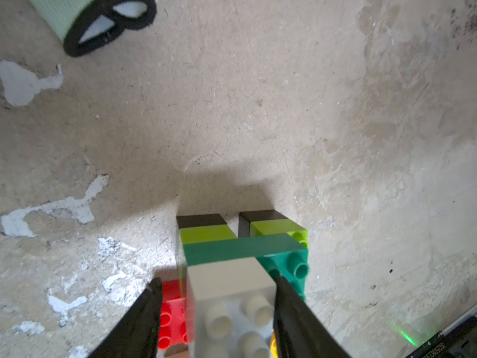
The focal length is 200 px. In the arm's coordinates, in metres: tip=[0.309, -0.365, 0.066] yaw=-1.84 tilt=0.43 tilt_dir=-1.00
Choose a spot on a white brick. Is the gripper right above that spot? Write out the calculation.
White brick: pixel (230, 288)
Where the gripper would land: (220, 289)
Error right in the image ~ -0.001 m
Error up in the image ~ 0.014 m
Image right, in the arm's axes = (cos(yaw), sin(yaw)) = (cos(-1.84), sin(-1.84)) = (-0.266, -0.964)
Image up, in the arm's axes = (-sin(yaw), cos(yaw)) = (0.964, -0.266)
Move = error right * image right + error up * image up = -0.001 * (-0.266, -0.964) + 0.014 * (0.964, -0.266) = (0.014, -0.003) m
New position = tip + move = (0.309, -0.365) + (0.014, -0.003) = (0.323, -0.368) m
Length of the move = sqrt(0.014**2 + (-0.003)**2) = 0.014 m
Lined up (within 0.02 m)? 0.014 < 0.02, so yes
